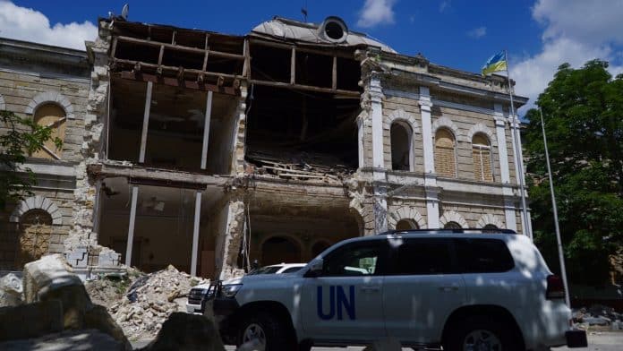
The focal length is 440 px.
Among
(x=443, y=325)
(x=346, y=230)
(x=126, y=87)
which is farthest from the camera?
(x=346, y=230)

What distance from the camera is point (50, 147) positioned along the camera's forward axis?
51.0ft

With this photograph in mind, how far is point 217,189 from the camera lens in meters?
16.6

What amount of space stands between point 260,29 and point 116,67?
7157 millimetres

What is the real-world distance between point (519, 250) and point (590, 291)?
56.0ft

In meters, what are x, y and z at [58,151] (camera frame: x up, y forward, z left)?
(0.84, 15.44, 8.91)

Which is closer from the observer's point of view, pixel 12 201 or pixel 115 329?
pixel 115 329

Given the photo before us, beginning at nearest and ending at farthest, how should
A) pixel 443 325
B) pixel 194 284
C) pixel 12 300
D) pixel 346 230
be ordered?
1. pixel 443 325
2. pixel 12 300
3. pixel 194 284
4. pixel 346 230

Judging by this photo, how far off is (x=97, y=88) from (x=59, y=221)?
4915 mm

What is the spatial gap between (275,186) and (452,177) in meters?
7.66

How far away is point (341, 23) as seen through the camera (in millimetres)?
19469

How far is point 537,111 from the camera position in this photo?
2089 centimetres

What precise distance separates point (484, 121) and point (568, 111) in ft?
11.2

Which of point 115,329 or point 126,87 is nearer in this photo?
point 115,329

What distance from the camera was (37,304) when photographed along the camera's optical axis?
5137 mm

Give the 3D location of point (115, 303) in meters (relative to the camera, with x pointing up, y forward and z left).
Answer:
(-3.62, 12.36, 5.52)

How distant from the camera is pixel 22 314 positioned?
4949 millimetres

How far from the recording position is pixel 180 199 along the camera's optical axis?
1827 cm

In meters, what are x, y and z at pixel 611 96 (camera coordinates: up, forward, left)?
(3.27, 18.11, -12.41)

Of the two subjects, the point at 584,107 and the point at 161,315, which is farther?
the point at 584,107

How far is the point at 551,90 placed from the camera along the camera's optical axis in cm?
2044

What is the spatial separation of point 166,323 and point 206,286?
7033 mm

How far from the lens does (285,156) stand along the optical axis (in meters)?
19.6
